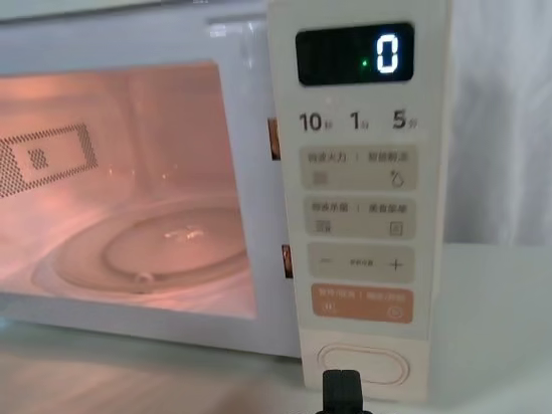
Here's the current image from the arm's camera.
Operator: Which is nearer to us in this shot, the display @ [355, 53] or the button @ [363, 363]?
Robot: The display sits closer.
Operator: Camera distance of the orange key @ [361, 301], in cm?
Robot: The depth is 22.8 cm.
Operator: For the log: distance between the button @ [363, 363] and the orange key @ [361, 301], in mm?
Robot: Roughly 46 mm.
